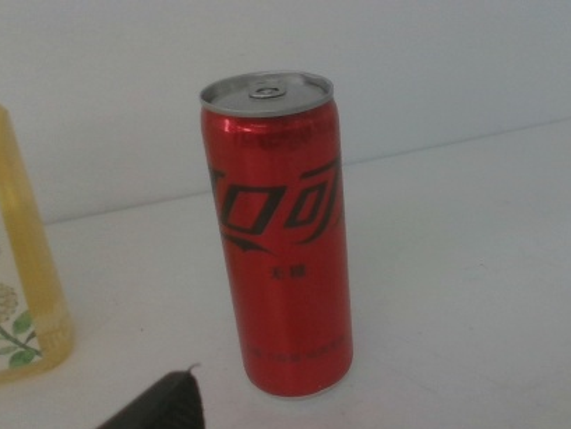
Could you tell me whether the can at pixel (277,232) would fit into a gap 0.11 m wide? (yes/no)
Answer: Yes
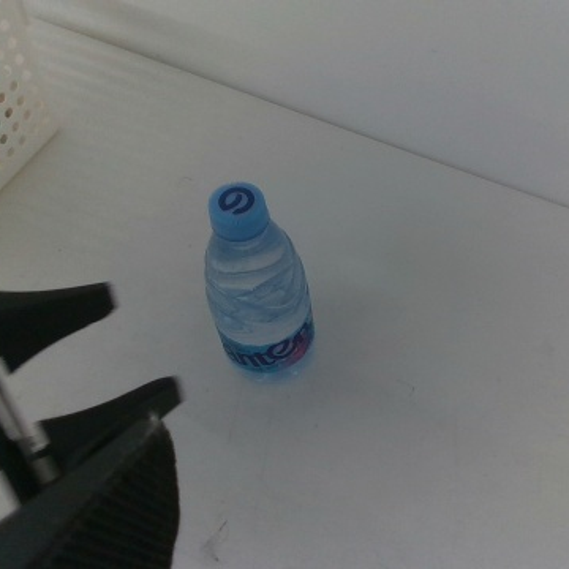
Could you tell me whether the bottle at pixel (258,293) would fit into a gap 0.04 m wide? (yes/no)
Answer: No
